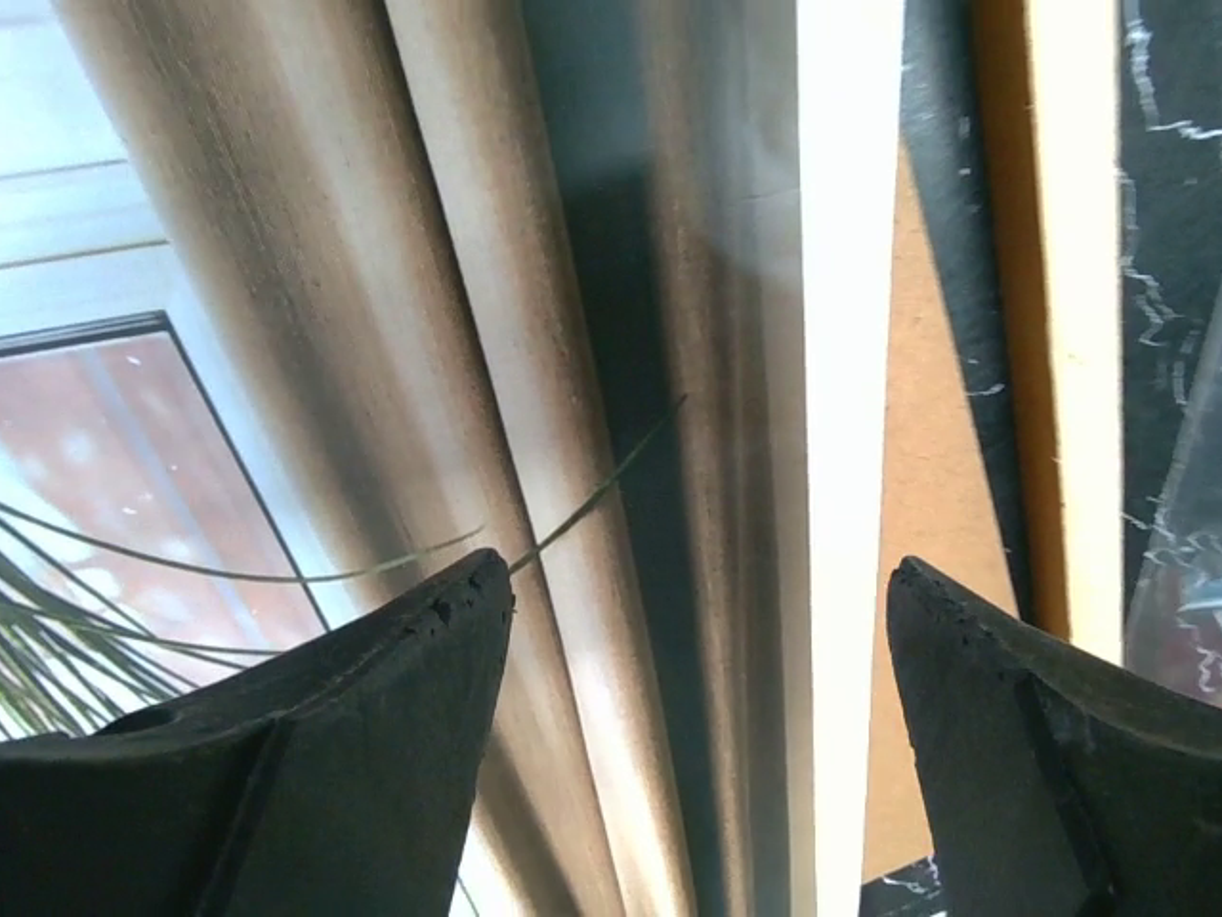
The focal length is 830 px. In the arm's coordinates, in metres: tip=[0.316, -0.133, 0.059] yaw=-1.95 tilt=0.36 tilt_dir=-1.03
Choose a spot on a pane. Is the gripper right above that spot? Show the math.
Pane: at (67, 428)
Where the gripper would land: (661, 457)
Error right in the picture ≈ -0.110 m
Error up in the picture ≈ 0.021 m
Picture right, in the arm's axes = (cos(yaw), sin(yaw)) = (cos(-1.95), sin(-1.95)) = (-0.370, -0.929)
Picture up, in the arm's axes = (-sin(yaw), cos(yaw)) = (0.929, -0.370)
Move = error right × picture right + error up × picture up = -0.110 × (-0.370, -0.929) + 0.021 × (0.929, -0.370) = (0.060, 0.094) m
New position = tip + move = (0.316, -0.133) + (0.060, 0.094) = (0.376, -0.039) m
Distance to move = √(0.060² + 0.094²) = 0.112 m
Lined up (within 0.02 m)? 0.112 ≥ 0.02, so no
